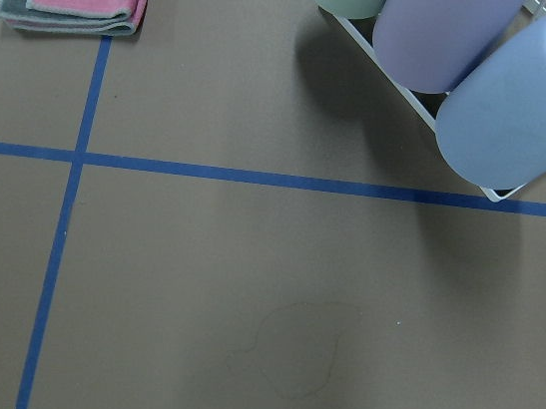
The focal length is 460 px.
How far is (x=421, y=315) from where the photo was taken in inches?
13.58

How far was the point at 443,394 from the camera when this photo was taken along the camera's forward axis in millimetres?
335

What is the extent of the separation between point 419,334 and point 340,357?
61 millimetres

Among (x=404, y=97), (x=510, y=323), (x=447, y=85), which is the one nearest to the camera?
(x=447, y=85)

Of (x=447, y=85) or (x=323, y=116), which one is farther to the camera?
(x=323, y=116)

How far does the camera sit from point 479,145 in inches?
10.33

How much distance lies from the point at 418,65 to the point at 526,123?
85mm

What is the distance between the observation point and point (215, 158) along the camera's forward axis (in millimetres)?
384

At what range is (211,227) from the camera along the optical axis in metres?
0.375

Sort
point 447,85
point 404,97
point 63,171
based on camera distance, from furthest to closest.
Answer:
point 63,171 → point 404,97 → point 447,85

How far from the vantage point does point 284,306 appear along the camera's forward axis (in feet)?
1.175

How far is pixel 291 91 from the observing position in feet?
1.262

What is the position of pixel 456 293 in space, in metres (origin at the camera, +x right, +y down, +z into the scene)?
(0.138, 0.067, 0.344)

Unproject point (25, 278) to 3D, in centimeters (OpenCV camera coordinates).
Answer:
(-20.3, 6.1, 38.7)

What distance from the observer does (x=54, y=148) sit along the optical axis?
402mm

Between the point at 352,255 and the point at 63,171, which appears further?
the point at 63,171

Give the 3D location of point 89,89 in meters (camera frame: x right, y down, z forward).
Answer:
(-0.161, -0.101, 0.408)

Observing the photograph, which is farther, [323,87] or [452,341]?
[323,87]

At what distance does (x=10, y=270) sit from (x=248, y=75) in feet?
0.838

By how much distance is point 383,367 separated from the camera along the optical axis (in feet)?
1.125

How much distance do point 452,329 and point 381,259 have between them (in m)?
0.072

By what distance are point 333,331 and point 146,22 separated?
12.23 inches

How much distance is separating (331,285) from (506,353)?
0.445ft
